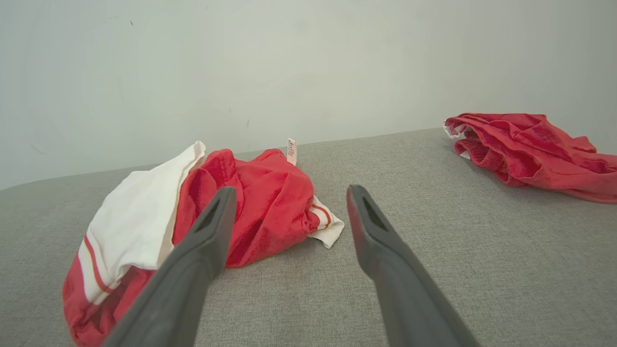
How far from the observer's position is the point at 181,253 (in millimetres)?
74

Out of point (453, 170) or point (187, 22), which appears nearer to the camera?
point (453, 170)

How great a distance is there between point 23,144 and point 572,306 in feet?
3.506

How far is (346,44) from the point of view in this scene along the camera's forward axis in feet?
1.864

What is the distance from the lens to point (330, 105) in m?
0.621

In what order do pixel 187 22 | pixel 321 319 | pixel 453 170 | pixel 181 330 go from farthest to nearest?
pixel 187 22 → pixel 453 170 → pixel 321 319 → pixel 181 330

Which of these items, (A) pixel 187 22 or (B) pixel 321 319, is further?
(A) pixel 187 22

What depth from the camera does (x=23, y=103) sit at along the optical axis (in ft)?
2.099

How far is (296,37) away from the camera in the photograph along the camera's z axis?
56.5 cm

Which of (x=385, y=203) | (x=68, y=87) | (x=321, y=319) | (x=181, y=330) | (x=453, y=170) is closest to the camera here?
(x=181, y=330)

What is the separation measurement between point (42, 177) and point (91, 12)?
48.0cm

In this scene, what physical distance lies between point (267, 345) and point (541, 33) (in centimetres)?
72.4

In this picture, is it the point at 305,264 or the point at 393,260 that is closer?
the point at 393,260

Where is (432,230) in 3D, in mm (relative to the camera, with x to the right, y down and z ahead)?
(111, 51, 247)

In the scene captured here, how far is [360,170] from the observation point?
353 mm

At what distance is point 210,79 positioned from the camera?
60.4 cm

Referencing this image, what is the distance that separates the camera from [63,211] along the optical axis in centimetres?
36.4

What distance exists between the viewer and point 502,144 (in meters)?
0.285

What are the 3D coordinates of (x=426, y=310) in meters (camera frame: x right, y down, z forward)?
(0.029, 0.033, 0.065)

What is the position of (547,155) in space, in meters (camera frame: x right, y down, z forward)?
(0.231, -0.017, 0.268)

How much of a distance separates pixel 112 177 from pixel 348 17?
1.702ft

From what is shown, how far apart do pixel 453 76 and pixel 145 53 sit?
0.649 meters

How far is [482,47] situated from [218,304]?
0.652 m
